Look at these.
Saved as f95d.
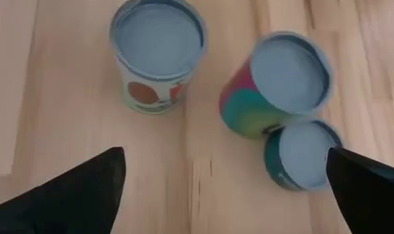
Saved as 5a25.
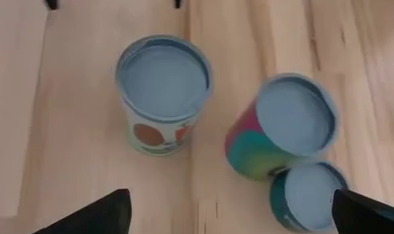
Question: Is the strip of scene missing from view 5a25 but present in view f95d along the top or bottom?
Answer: bottom

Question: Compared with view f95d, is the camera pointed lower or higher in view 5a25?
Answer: higher

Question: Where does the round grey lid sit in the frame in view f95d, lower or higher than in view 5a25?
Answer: higher

